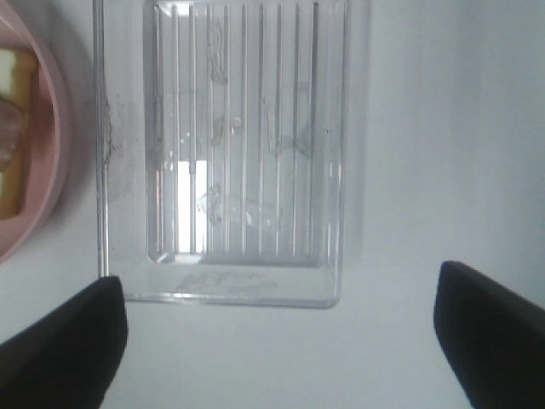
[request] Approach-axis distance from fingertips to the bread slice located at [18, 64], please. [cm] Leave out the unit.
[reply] 16.2
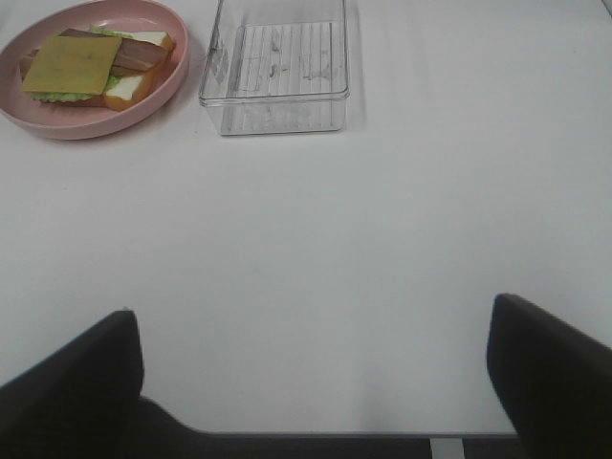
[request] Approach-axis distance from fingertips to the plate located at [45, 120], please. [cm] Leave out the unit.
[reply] 37.4
